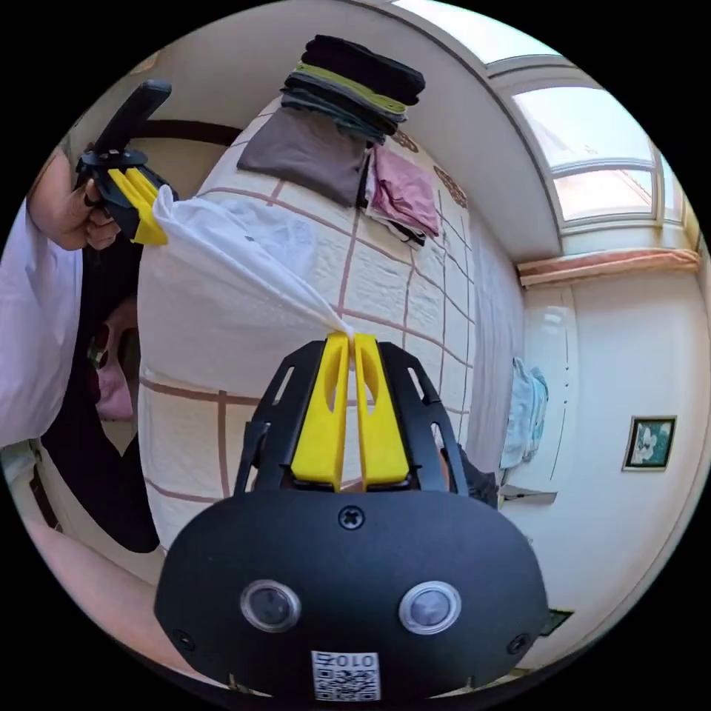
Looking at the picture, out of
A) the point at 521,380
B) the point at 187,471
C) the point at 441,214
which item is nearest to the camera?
the point at 187,471

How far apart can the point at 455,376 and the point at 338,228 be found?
575 mm

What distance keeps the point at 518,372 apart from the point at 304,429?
160.0 cm

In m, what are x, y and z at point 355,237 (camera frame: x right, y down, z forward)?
(-0.002, -0.281, 0.416)

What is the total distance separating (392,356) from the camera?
0.104m

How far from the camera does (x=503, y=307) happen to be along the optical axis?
1058 millimetres

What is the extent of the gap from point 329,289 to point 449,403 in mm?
524

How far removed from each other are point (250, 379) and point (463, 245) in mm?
941

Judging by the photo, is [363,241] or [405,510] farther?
[363,241]

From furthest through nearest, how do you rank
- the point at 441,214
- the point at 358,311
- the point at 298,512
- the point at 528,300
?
1. the point at 528,300
2. the point at 441,214
3. the point at 358,311
4. the point at 298,512

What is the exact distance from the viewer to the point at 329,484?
0.061m

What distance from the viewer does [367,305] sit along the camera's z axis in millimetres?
434

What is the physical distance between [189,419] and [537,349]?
2144 millimetres

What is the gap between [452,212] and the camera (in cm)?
71.7

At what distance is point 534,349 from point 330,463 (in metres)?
2.048

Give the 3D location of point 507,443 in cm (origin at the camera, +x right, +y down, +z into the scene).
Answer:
(103.0, 54.6, 113.2)

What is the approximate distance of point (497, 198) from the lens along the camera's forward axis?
2.677 ft

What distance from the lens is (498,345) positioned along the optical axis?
3.176 feet

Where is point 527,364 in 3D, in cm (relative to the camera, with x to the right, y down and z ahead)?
(146.0, 1.5, 141.6)

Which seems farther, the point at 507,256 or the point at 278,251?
the point at 507,256

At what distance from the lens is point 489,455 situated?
0.955 meters

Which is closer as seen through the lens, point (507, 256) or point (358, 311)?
point (358, 311)

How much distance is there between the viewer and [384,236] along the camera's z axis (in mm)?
469
